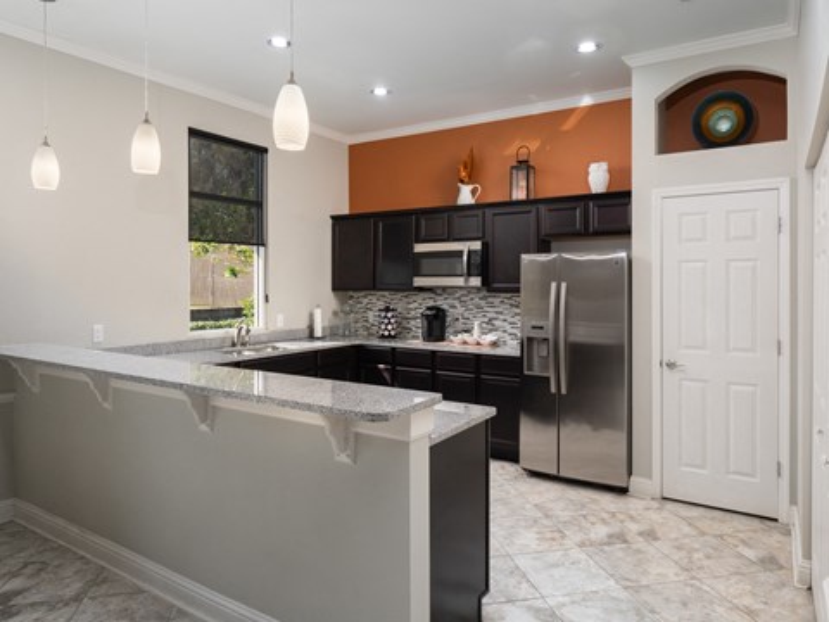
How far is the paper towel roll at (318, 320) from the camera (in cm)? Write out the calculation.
Edges: (318, 306), (318, 338)
Real size ≈ 30.8 cm
Size in pixels = 338 − 306 = 32 px
Focal length ≈ 570 px
Distance from the camera = focal length × real size ÷ size in pixels = 570 × 30.8 ÷ 32 = 548.6 cm
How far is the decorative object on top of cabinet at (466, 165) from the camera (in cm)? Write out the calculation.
Edges: (471, 147), (466, 183)
Real size ≈ 34.3 cm
Size in pixels = √((471 − 466)² + (183 − 147)²) = 36 px
Distance from the camera = focal length × real size ÷ size in pixels = 570 × 34.3 ÷ 36 = 543.1 cm
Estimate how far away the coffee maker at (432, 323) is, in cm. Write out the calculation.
Edges: (433, 304), (433, 342)
Real size ≈ 35.5 cm
Size in pixels = 342 − 304 = 38 px
Distance from the camera = focal length × real size ÷ size in pixels = 570 × 35.5 ÷ 38 = 532.5 cm
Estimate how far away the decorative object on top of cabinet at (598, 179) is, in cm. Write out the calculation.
Edges: (598, 161), (598, 193)
Real size ≈ 24.8 cm
Size in pixels = 193 − 161 = 32 px
Distance from the camera = focal length × real size ÷ size in pixels = 570 × 24.8 ÷ 32 = 441.8 cm
